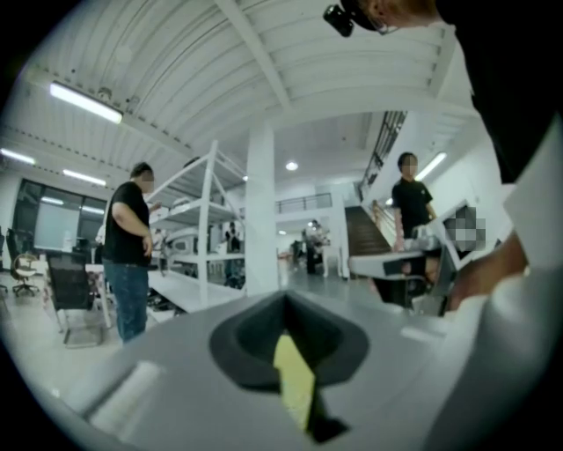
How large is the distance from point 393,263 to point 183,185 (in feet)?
6.314

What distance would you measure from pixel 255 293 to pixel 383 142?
4.826m

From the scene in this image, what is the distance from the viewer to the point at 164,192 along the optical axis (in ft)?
4.751

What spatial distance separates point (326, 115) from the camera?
1319mm

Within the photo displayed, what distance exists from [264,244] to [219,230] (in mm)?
6043

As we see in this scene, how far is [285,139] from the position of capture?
5.085 meters

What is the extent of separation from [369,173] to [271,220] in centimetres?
578.3

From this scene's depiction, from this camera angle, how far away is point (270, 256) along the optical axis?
1234 mm

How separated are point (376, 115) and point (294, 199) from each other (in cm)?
531.1

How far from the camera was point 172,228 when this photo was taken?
1.827 m

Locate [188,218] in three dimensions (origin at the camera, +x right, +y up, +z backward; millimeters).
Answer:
(-1083, 81, -1357)

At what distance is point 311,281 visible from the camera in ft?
9.136

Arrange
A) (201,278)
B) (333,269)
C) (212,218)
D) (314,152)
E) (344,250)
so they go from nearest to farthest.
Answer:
(201,278)
(212,218)
(344,250)
(333,269)
(314,152)

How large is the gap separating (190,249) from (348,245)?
2829mm

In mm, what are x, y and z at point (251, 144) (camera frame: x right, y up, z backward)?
(-364, 956, -1404)

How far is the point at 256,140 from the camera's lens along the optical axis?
4.562ft

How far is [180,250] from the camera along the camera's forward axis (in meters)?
0.980

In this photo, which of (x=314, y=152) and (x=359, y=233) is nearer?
(x=359, y=233)

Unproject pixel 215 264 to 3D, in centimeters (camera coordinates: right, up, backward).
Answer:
(-206.9, -120.2, -376.9)

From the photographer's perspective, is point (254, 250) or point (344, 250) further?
point (344, 250)

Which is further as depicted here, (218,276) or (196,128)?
(218,276)

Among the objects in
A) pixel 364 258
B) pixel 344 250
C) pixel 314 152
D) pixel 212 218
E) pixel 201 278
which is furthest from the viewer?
pixel 314 152

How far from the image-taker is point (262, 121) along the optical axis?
1423 millimetres
